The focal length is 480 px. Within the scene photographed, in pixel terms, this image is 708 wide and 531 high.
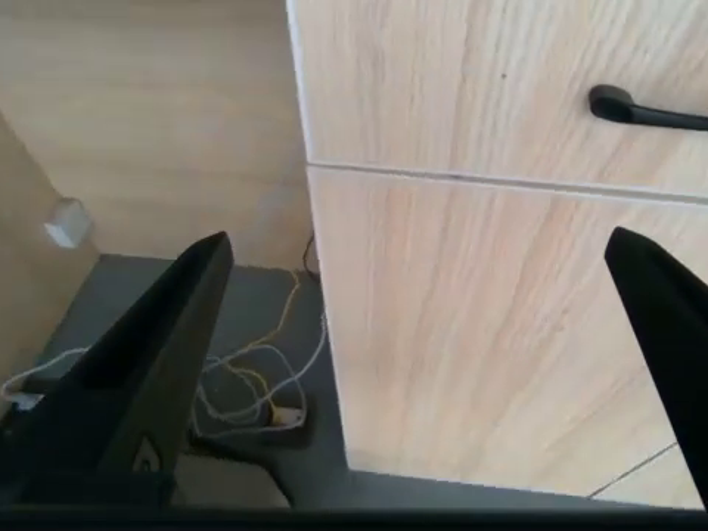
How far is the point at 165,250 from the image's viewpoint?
4.334 feet

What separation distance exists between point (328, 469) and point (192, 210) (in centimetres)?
66.1

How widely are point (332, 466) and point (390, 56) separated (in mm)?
909

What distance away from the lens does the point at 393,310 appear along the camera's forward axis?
1.622 ft

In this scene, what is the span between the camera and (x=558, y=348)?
0.528 meters

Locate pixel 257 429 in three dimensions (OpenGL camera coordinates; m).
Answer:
(-0.203, -0.349, -1.048)

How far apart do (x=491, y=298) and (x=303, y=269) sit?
77.4 centimetres

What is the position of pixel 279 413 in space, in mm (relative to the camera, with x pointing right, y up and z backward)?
(-158, -318, -1056)

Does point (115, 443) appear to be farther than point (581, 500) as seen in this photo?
No

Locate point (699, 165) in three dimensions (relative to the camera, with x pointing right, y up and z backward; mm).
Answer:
(223, 65, -300)

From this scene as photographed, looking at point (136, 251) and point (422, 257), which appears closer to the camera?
point (422, 257)

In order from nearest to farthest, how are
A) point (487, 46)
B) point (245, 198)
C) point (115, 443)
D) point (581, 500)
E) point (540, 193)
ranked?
point (115, 443)
point (487, 46)
point (540, 193)
point (581, 500)
point (245, 198)

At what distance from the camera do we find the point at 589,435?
2.375ft

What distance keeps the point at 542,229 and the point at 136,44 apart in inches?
29.65

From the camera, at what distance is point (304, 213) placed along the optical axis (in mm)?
1123

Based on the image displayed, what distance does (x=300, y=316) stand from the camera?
1133 millimetres

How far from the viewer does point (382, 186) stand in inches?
13.52

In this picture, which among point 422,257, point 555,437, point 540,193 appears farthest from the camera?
point 555,437

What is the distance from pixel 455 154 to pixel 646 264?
0.220 meters

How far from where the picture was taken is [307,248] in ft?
3.993

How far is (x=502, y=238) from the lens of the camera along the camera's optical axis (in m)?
0.382

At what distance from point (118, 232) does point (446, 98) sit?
120.9cm

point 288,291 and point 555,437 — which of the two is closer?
point 555,437
